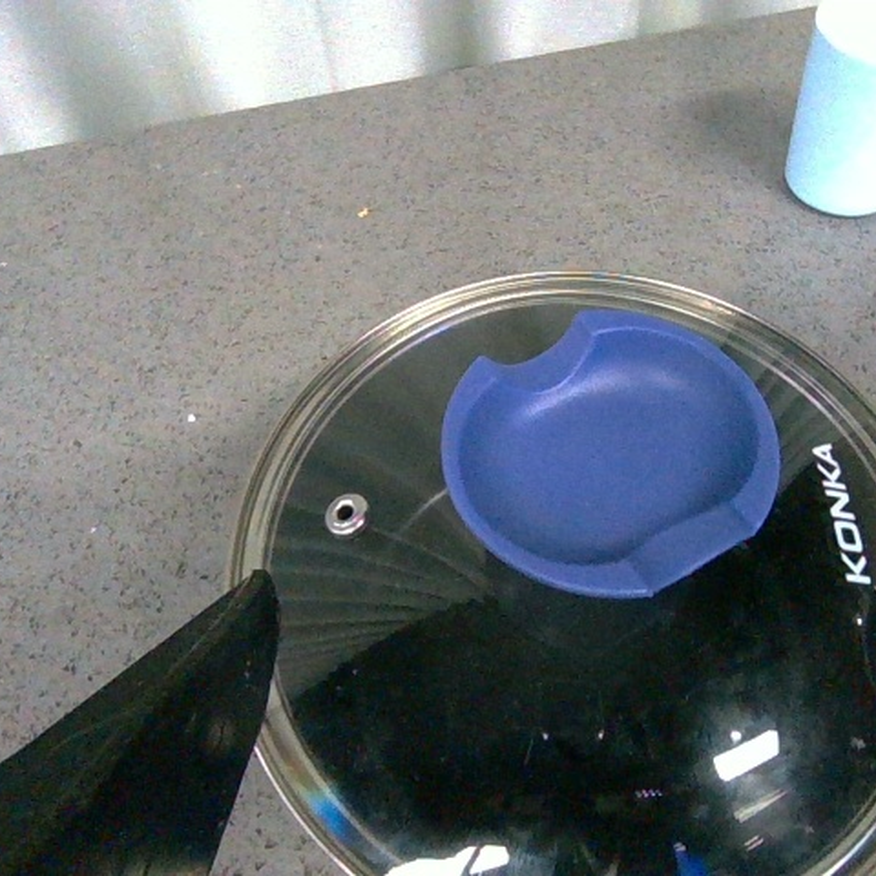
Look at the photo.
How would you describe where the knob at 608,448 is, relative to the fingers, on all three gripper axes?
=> 1.2 cm to the right, 0.1 cm up, 4.1 cm forward
